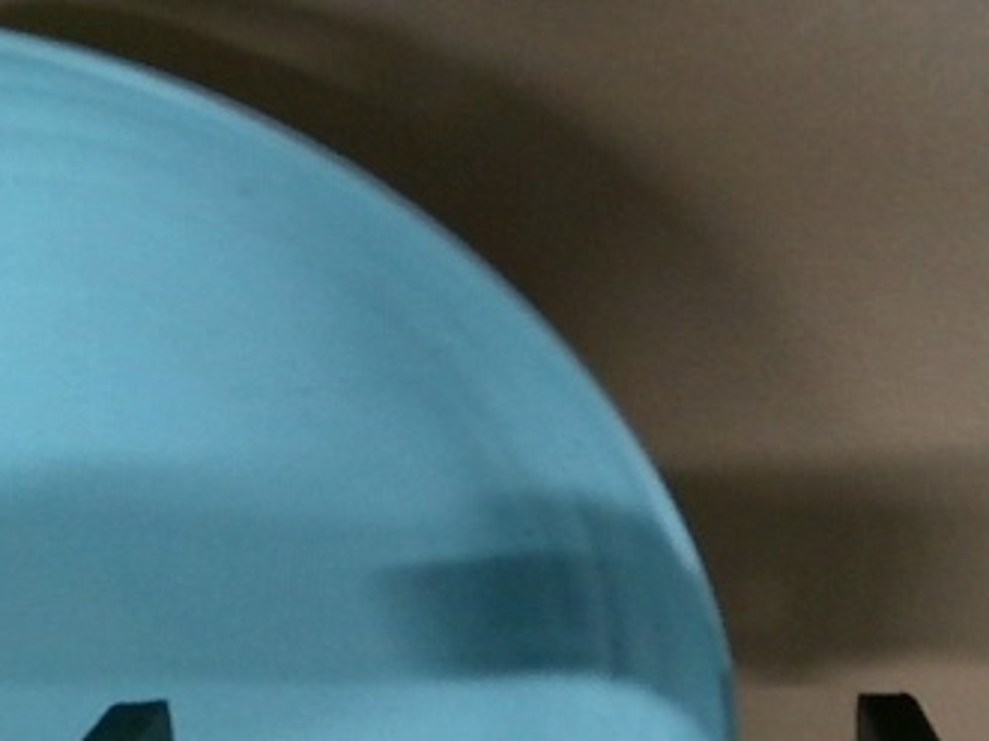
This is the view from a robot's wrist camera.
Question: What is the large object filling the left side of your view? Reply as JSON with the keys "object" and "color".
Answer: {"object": "plate", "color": "light blue"}

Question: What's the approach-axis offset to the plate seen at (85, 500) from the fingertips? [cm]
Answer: 0.6 cm

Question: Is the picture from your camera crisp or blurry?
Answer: Blurry

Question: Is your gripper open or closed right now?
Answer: Open

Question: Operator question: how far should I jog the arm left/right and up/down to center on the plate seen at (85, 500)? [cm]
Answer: 6.3 cm to the left and 2.9 cm up

